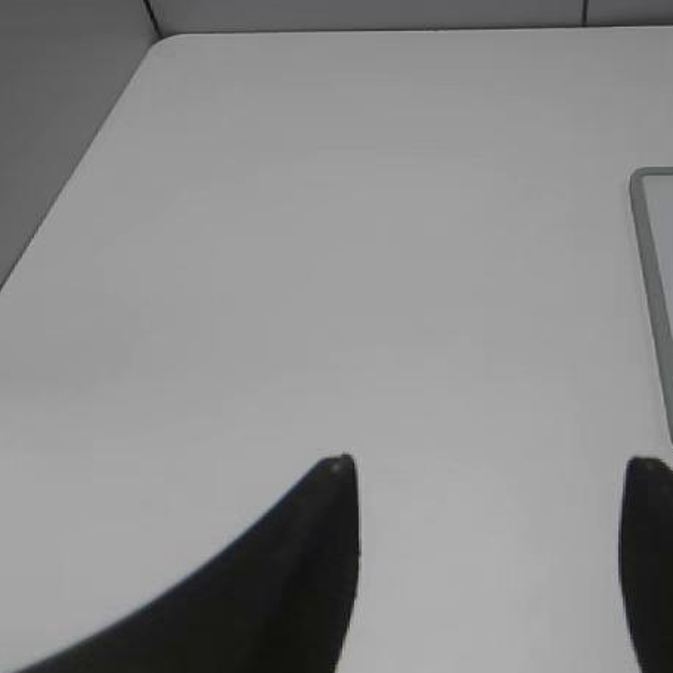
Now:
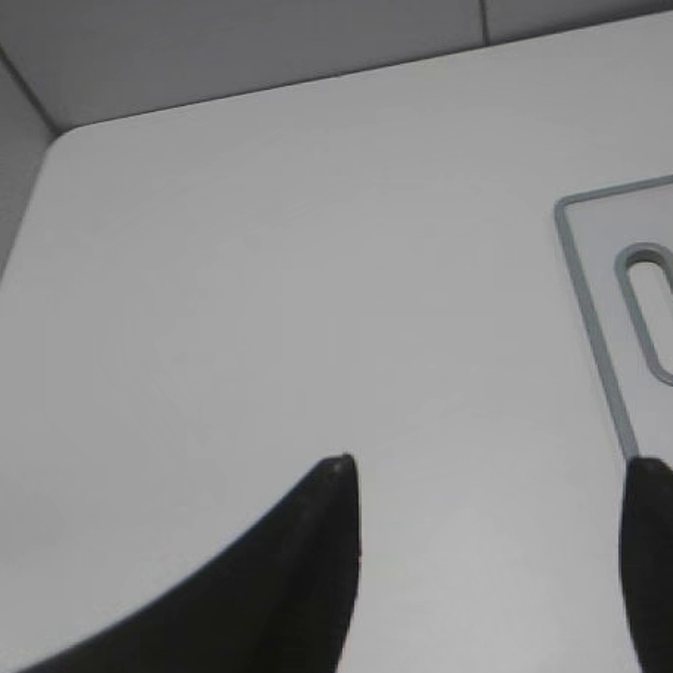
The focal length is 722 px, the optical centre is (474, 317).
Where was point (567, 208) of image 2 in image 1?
[644, 178]
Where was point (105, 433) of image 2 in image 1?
[154, 303]
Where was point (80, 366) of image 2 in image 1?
[141, 240]
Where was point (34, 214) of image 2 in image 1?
[122, 102]
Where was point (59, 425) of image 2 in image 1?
[110, 289]
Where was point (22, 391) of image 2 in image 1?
[80, 253]
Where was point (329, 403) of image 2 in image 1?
[378, 315]
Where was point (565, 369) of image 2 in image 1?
[620, 325]
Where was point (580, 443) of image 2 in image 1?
[625, 394]
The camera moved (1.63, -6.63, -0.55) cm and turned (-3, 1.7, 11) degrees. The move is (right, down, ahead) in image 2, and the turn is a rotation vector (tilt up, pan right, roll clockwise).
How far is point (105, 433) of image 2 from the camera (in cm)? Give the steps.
In image 1: (154, 303)
Lens distortion: small
With the camera's turn undone = (154, 303) rotated by (3, -1.7, -11) degrees = (128, 329)
Disparity in y = 329 − 433 = -104 px
Pixels from centre = 329 − 317 = 12 px
Depth = (focal length × move down − pixels from centre × move ahead) ÷ disparity = (722 × (-6.63) − 12 × (-0.55)) ÷ (-104) = (-4786.86 − (-6.6)) ÷ (-104) = -4780.26 ÷ (-104) = 46.0 cm
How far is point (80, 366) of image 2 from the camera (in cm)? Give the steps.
In image 1: (141, 240)
Lens distortion: small
With the camera's turn undone = (141, 240) rotated by (3, -1.7, -11) degrees = (101, 269)
Disparity in y = 269 − 366 = -97 px
Pixels from centre = 269 − 317 = -48 px
Depth = (focal length × move down − pixels from centre × move ahead) ÷ disparity = (722 × (-6.63) − (-48) × (-0.55)) ÷ (-97) = (-4786.86 − 26.4) ÷ (-97) = -4813.26 ÷ (-97) = 49.6 cm
